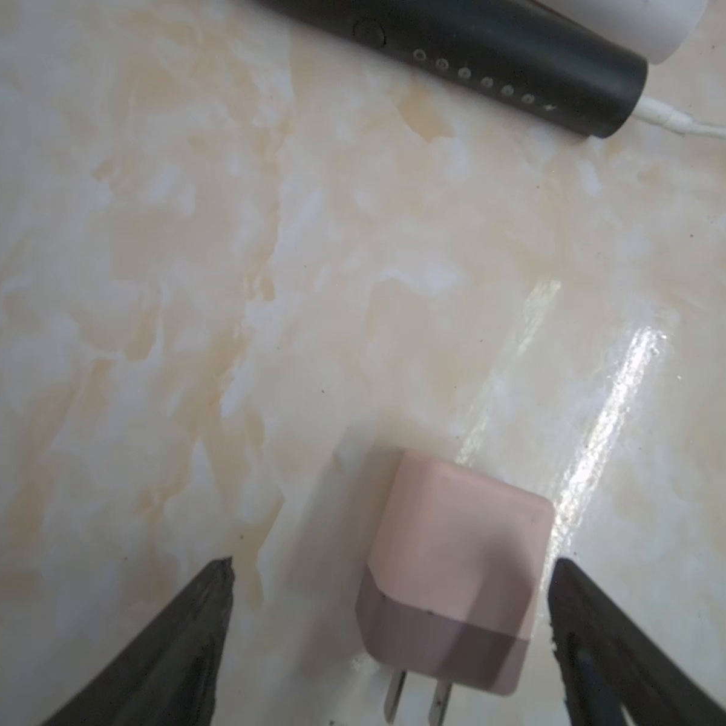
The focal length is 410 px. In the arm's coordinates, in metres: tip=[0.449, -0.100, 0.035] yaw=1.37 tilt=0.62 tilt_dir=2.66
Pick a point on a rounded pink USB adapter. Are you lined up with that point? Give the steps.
Rounded pink USB adapter: at (445, 606)
Where the gripper would land if it went straight down: (394, 584)
Gap right in the picture ≈ 0.012 m
Gap up in the picture ≈ -0.006 m
Picture right, in the arm's axes = (cos(yaw), sin(yaw)) = (cos(1.37), sin(1.37)) = (0.199, 0.980)
Picture up, in the arm's axes = (-sin(yaw), cos(yaw)) = (-0.980, 0.199)
Move = gap right × picture right + gap up × picture up = 0.012 × (0.199, 0.980) + (-0.006) × (-0.980, 0.199) = (0.008, 0.011) m
Target = tip + move = (0.449, -0.100) + (0.008, 0.011) = (0.457, -0.089) m
Length of the move = √(0.008² + 0.011²) = 0.014 m
Lined up (within 0.02 m)? 0.014 < 0.02, so yes
